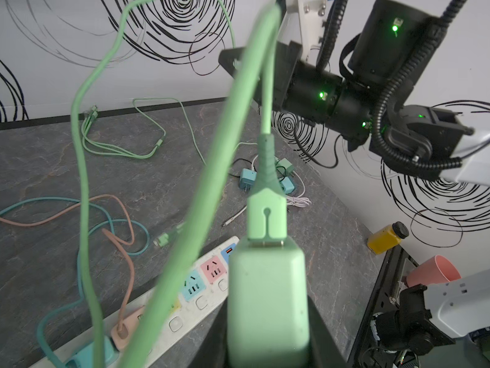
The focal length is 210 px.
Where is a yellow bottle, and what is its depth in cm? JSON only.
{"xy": [382, 240], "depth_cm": 57.3}
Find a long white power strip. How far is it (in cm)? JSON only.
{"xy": [202, 294], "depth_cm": 32.8}
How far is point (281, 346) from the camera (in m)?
0.062
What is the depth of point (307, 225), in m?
0.553
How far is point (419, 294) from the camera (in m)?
0.378
